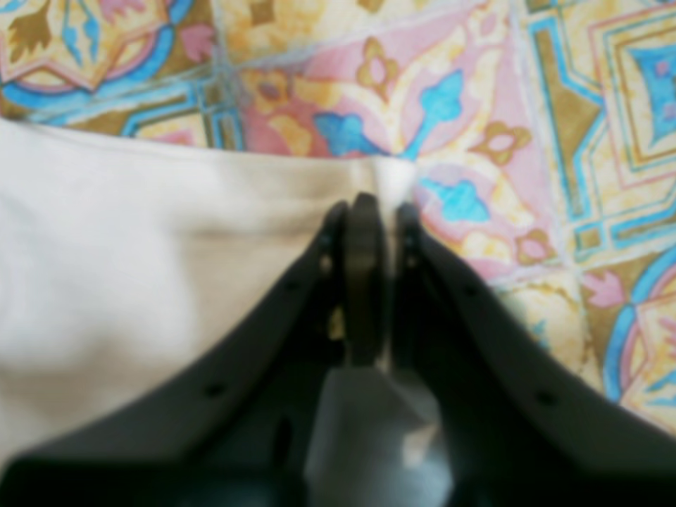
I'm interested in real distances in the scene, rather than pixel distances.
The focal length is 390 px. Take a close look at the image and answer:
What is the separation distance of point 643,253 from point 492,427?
8.7 centimetres

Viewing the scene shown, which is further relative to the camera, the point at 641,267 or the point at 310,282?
the point at 641,267

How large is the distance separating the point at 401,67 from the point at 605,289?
9.1 cm

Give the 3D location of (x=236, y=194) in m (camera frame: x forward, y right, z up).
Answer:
(0.122, -0.030, 0.018)

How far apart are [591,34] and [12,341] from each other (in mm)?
192

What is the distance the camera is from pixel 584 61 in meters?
0.108

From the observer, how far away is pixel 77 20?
0.125 metres

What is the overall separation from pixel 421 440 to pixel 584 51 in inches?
4.89

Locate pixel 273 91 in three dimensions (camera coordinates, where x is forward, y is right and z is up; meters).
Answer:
(0.118, -0.019, 0.049)

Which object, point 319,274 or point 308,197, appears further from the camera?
point 308,197

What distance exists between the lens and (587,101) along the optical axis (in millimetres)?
108

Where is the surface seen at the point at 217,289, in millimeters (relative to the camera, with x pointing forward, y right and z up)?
(122, -36, -11)

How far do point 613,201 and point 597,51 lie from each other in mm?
45

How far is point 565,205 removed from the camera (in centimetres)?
11.0

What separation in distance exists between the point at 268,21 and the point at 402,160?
2.25 inches

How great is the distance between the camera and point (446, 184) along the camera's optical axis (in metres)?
0.114

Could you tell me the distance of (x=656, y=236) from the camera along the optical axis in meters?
0.108

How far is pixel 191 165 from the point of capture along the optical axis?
12.2 centimetres

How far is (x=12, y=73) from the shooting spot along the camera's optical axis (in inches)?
5.03

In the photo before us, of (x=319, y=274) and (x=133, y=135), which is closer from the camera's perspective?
(x=319, y=274)

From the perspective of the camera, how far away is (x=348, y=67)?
11.5 cm
